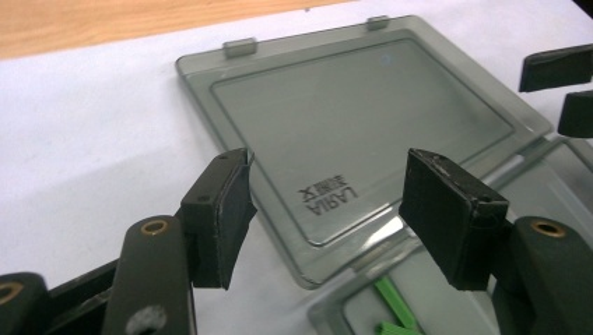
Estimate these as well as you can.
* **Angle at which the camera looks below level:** 59 deg
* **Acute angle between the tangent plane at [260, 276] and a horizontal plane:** 0 deg
